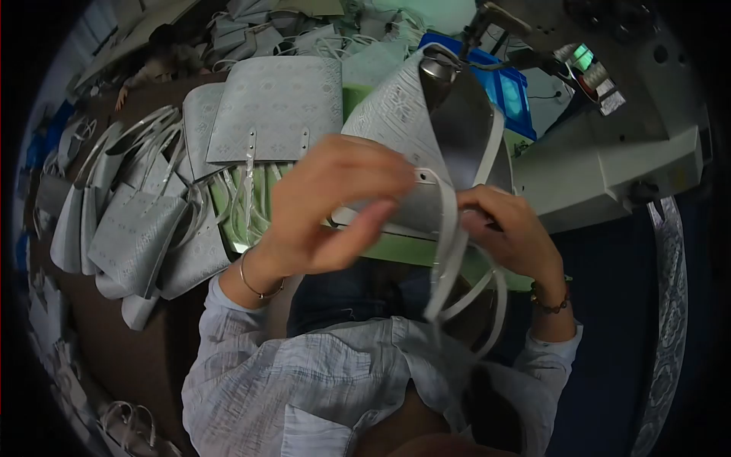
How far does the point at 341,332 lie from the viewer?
26.5 cm

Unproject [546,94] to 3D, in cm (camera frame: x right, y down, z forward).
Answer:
(99.7, -76.2, 89.0)

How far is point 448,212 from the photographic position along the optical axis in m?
0.213

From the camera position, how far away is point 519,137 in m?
0.696

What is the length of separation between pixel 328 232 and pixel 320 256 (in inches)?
0.67

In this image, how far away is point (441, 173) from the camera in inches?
8.86

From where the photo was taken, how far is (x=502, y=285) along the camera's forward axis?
10.91 inches

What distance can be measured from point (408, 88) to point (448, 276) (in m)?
0.196

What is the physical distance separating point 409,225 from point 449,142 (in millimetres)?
170

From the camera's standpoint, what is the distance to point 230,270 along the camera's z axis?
0.274 metres

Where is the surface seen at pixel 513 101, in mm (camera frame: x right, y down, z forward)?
(620, -552, 771)

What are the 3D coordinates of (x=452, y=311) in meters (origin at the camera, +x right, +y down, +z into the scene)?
(0.114, 0.117, 0.300)

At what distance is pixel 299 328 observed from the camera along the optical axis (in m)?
0.473

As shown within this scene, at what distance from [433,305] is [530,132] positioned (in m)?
0.920

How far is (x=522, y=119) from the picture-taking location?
0.763 meters

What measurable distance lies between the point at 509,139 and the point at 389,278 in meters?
0.653

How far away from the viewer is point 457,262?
0.238 meters
